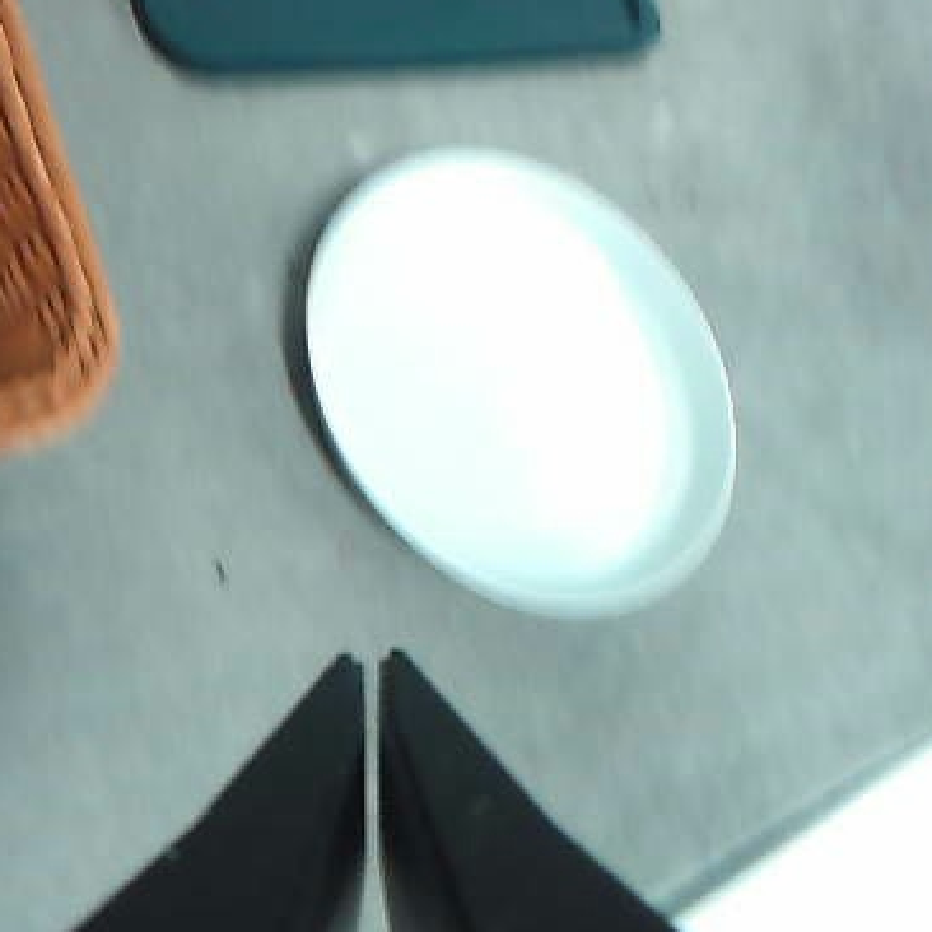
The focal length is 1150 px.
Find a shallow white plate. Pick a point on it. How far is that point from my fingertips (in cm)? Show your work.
Where the fingertips would meet: pixel (382, 686), depth: about 12.3 cm
Shallow white plate: pixel (520, 380), depth: about 44.8 cm
Forward = object depth - fingertip depth = 44.8 - 12.3 = 32.5 cm
Right of the fingertips: about 5.6 cm
Down from the fingertips: about -4.1 cm
Straight-line distance = sqrt(forward^2 + right^2 + down^2) = sqrt(32.5^2 + 5.6^2 + (-4.1)^2) = 33.2 cm
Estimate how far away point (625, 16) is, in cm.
56.4
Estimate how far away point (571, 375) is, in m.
0.461
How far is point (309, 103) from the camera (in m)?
0.459
